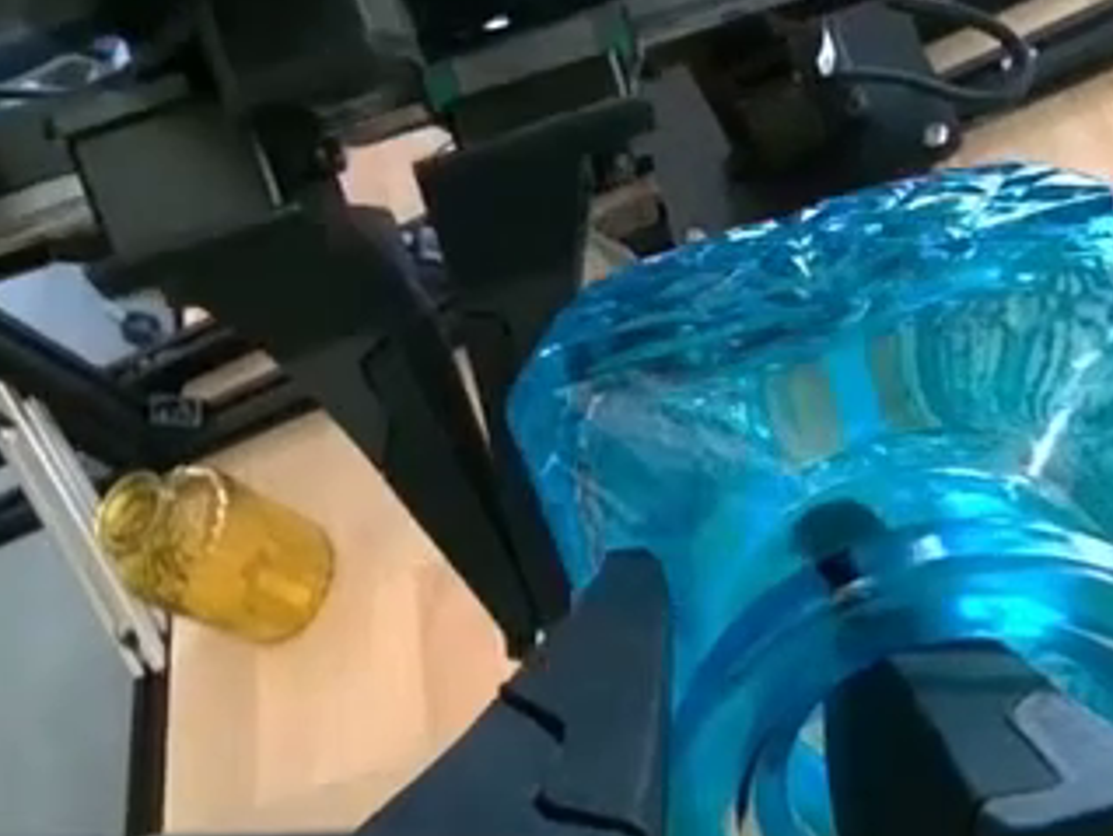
If the camera faces along -z, as in OpenGL, which would have the smaller z coordinate, the yellow vase at (222, 557) or the blue vase at (866, 393)?
the yellow vase
If I stand where the camera is, which way do I move my hand to go from the blue vase at (866, 393) to the yellow vase at (222, 557), left or right?
left
If a grayscale depth render shows close things white and distant things black, which would be whiter, the yellow vase at (222, 557) or the blue vase at (866, 393)?
the blue vase
If the picture were mirrored vertically, on which side of the blue vase at (866, 393) would the yellow vase at (222, 557) show up, right or left?
left
